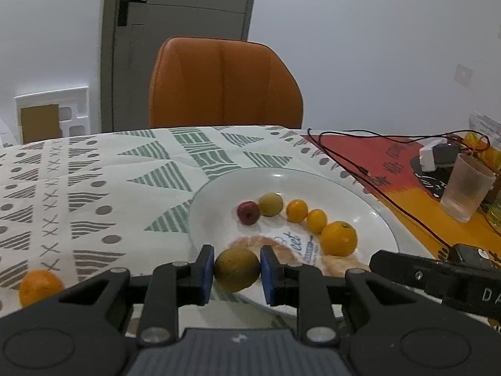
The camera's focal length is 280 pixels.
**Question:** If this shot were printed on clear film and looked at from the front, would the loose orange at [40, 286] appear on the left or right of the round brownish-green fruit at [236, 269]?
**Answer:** left

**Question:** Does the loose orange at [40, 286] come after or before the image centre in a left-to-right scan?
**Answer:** before

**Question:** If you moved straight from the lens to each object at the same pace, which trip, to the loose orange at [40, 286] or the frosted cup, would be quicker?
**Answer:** the loose orange

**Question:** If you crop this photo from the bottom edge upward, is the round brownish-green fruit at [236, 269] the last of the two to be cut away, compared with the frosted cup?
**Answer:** no

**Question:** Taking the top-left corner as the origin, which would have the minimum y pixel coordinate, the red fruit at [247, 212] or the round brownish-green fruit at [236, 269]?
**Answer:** the red fruit

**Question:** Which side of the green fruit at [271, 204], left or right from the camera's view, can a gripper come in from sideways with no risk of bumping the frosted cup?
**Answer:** left

